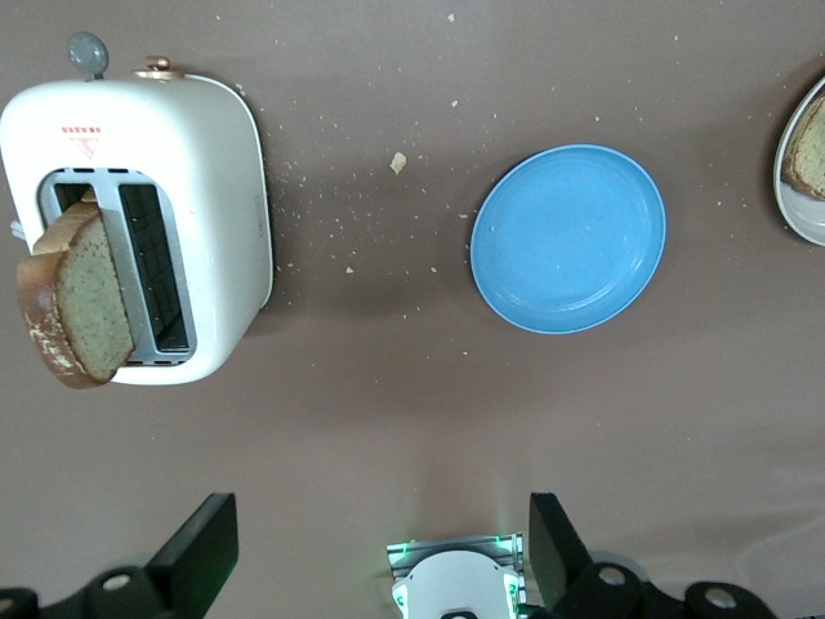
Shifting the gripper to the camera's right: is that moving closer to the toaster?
no
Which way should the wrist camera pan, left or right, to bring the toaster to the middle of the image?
left
